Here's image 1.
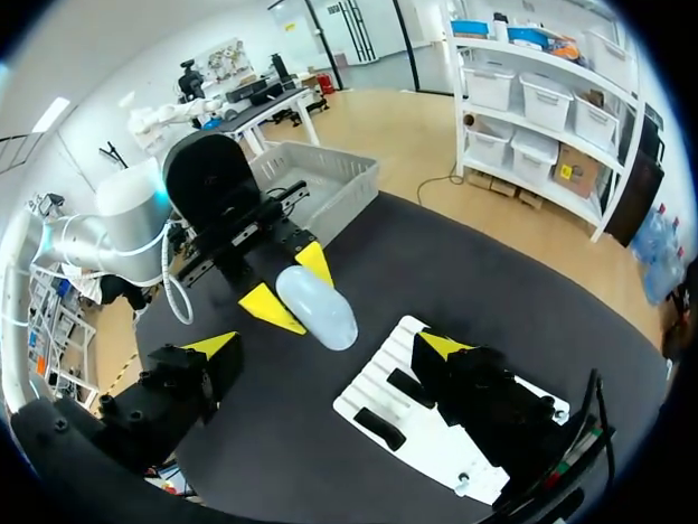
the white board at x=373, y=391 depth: 260mm
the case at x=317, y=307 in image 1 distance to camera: 117mm
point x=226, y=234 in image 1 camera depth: 169mm
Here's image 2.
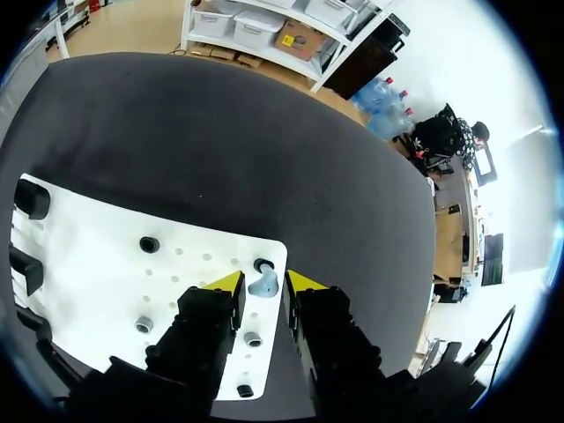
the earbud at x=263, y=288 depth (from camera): 93mm
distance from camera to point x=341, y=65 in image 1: 3067mm
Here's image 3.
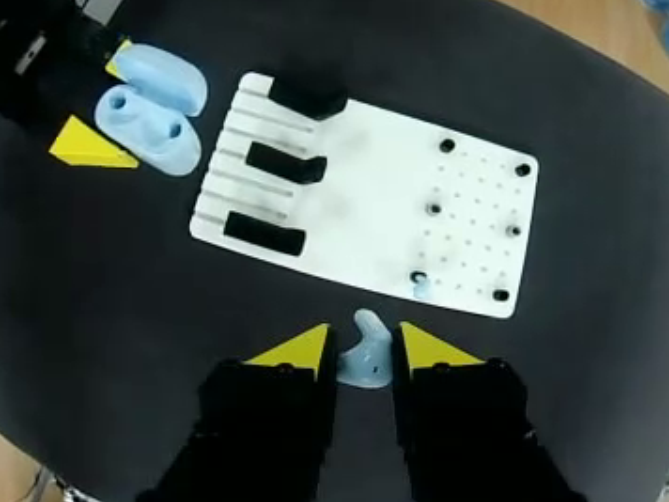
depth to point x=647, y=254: 355mm
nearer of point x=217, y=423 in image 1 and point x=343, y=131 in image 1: point x=217, y=423 in image 1
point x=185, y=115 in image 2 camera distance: 138mm
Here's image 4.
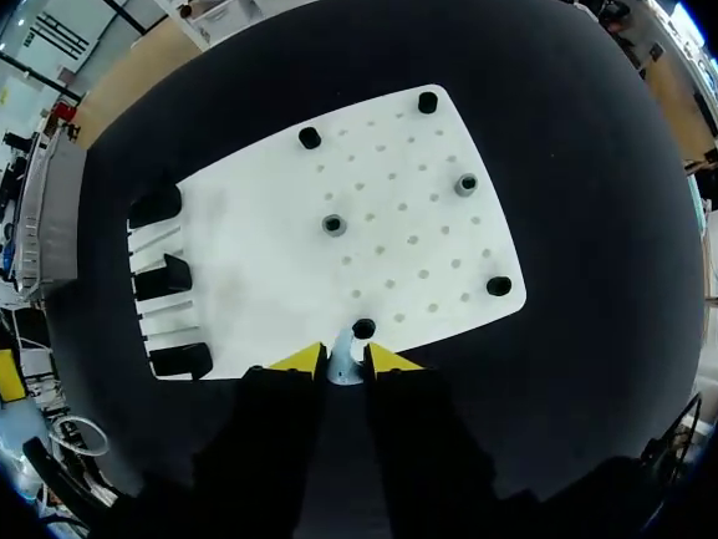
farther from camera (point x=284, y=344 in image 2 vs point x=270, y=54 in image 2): point x=270, y=54 in image 2
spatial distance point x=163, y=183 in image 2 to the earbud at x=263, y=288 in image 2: 102mm
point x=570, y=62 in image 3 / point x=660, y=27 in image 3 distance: 1700mm
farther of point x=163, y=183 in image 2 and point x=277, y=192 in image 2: point x=277, y=192 in image 2
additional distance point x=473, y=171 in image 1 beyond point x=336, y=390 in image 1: 1185mm
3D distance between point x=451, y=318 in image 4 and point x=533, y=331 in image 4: 62mm
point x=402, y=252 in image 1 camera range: 376mm
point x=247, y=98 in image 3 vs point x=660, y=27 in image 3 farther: point x=660, y=27 in image 3
